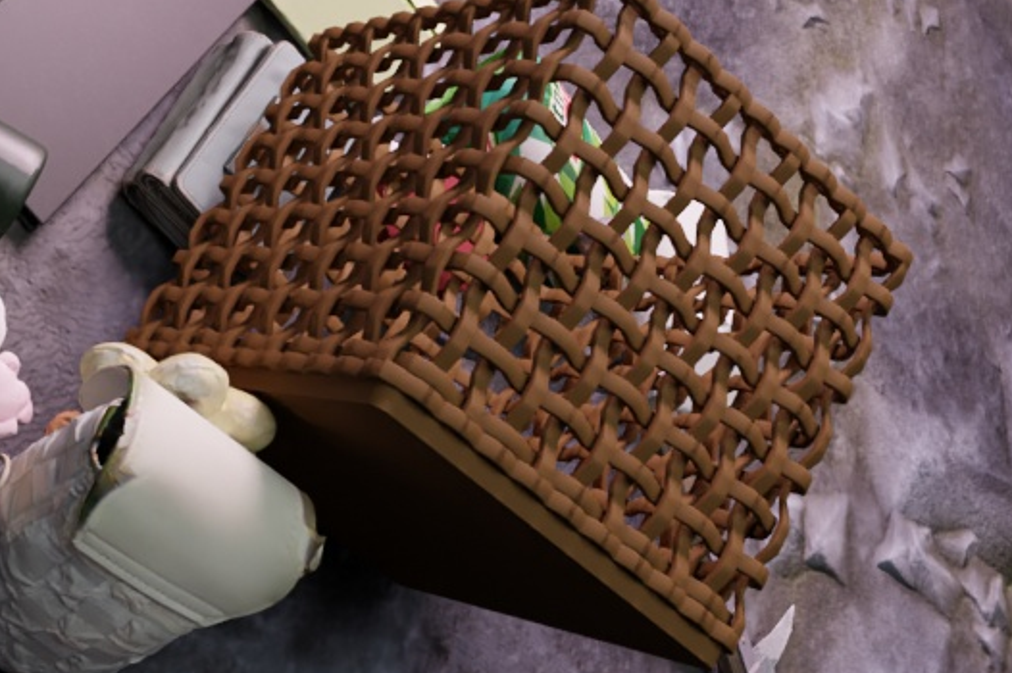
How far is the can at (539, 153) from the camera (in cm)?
108.9
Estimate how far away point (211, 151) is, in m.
0.943
